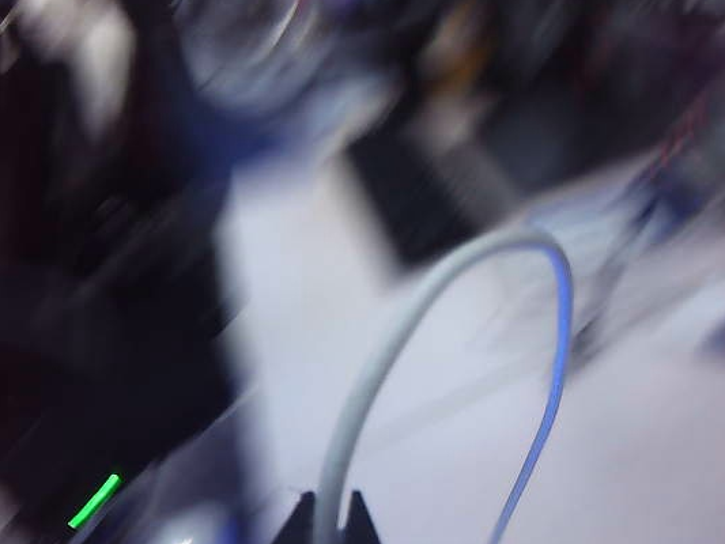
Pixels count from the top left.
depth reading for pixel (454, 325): 27.4in.
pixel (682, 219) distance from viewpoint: 27.1in.
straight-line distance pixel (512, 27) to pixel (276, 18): 22.2in.
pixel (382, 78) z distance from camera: 44.9in.
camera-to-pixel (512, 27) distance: 39.2in.
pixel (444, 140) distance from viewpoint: 39.9in.
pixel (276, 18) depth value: 52.5in.
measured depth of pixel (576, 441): 21.4in.
